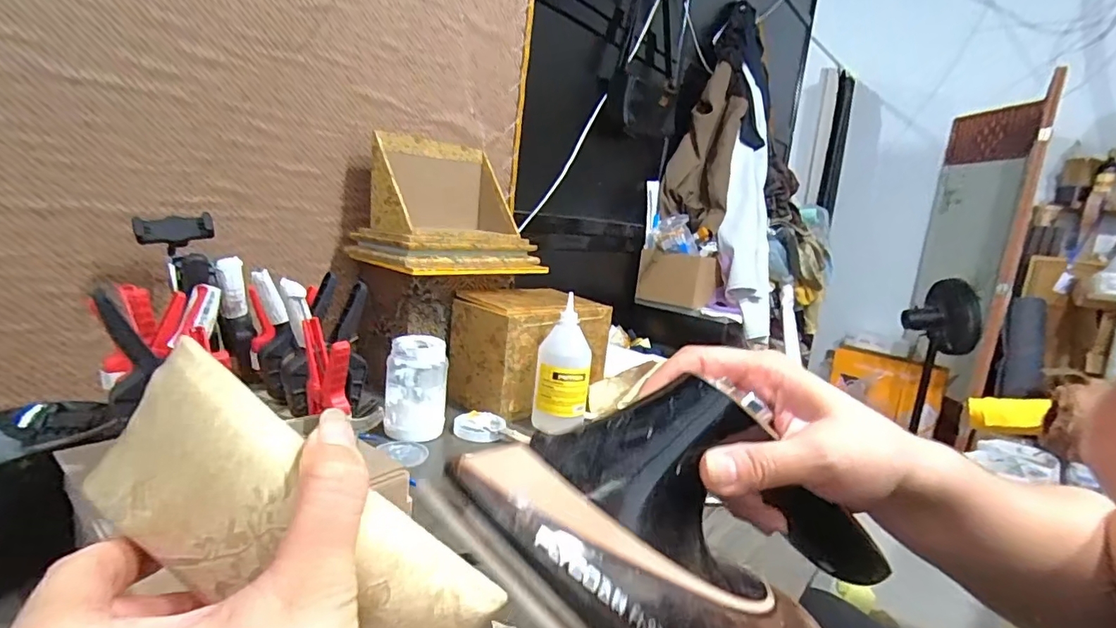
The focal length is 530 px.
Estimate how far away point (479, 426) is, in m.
0.72
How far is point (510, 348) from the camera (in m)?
0.81
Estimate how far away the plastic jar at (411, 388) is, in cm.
70.9
